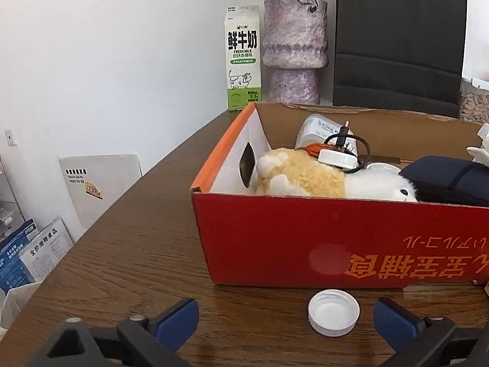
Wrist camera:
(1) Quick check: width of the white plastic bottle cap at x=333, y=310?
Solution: roughly 3.0cm
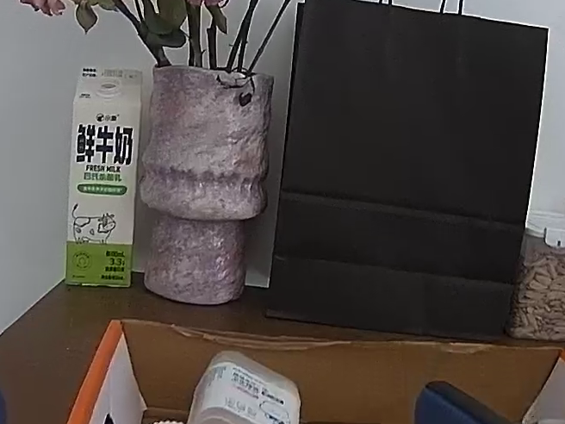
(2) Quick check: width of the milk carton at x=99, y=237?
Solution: roughly 7.0cm
